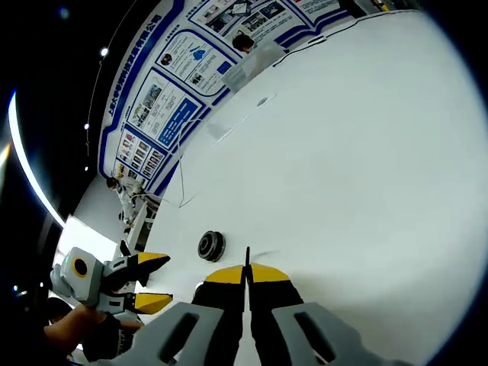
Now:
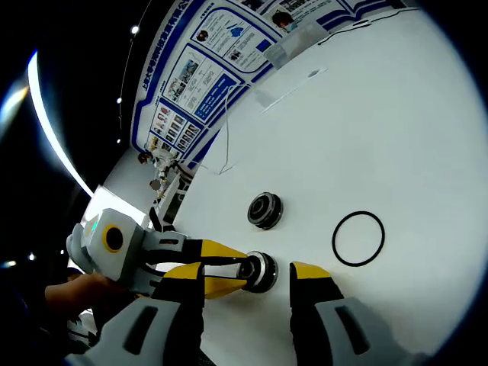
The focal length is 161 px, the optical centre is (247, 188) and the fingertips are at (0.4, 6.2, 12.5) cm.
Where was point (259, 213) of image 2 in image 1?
[205, 249]
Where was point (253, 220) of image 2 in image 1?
[202, 255]
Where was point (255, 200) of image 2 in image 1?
[202, 238]
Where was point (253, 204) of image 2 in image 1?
[201, 242]
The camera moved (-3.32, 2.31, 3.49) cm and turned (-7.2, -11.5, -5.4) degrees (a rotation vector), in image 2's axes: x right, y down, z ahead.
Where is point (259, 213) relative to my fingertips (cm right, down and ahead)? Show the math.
In image 1: (205, 249)
Lens distortion: too large to triangulate
Estimated depth: about 17.8 cm
Right of the camera = (x - centre x) * depth / focal length = (259 - 247) * 17.8 / 161 = 1.3 cm
Down from the camera = (y - centre y) * depth / focal length = (213 - 188) * 17.8 / 161 = 2.8 cm
Offset = (right, down, depth) - fingertips = (1.3, 2.8, 17.8) - (0.4, 6.2, 12.5) = (0.9, -3.4, 5.3) cm
Is that point where the fingertips would close? no
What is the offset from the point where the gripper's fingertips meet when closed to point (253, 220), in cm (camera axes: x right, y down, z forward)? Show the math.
In image 1: (202, 255)
Lens distortion: too large to triangulate
Estimated depth: about 18.1 cm
Right of the camera = (x - centre x) * depth / focal length = (253 - 247) * 18.1 / 161 = 0.7 cm
Down from the camera = (y - centre y) * depth / focal length = (220 - 188) * 18.1 / 161 = 3.6 cm
Offset = (right, down, depth) - fingertips = (0.7, 3.6, 18.1) - (0.4, 6.2, 12.5) = (0.3, -2.6, 5.6) cm
Is that point where the fingertips would close? no
